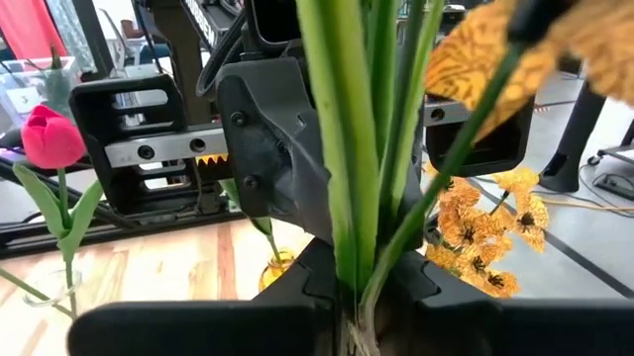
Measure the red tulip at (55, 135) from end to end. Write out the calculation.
Actual size ≈ 3.8 cm
Edge pixels: (38, 165), (66, 118)
Size in pixels = √((66 - 38)² + (165 - 118)²) = 55 px
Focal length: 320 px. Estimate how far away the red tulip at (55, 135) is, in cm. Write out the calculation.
Distance = focal length · actual size / size in pixels = 320 · 3.8 / 55 = 22.1 cm
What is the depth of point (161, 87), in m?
0.133
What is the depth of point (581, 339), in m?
0.035
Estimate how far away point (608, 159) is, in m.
2.703
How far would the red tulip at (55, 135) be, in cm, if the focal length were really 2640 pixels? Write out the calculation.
Distance = focal length · actual size / size in pixels = 2640 · 3.8 / 55 = 182.4 cm
